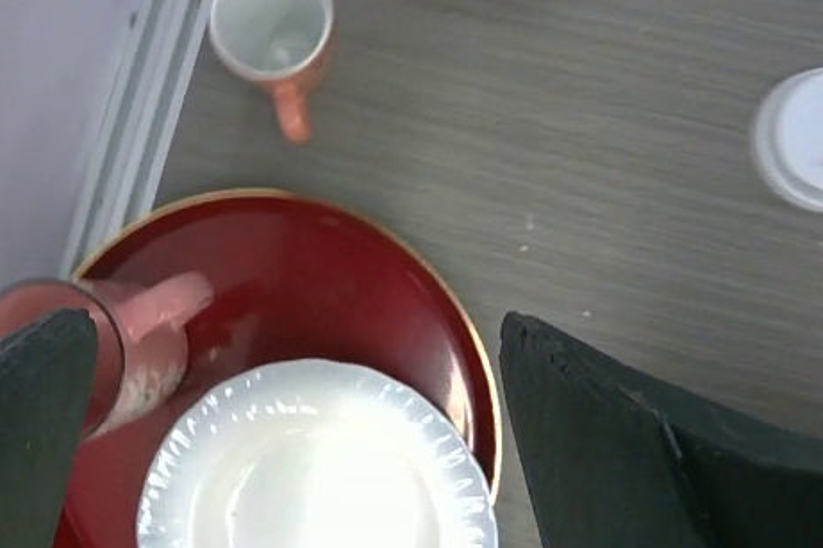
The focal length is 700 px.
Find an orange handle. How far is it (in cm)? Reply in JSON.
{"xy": [288, 95], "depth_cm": 39.9}
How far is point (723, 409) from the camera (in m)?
0.093
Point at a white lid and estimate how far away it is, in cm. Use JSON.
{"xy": [820, 122], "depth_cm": 41.9}
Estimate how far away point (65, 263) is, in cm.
48.2
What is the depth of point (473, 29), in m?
0.462
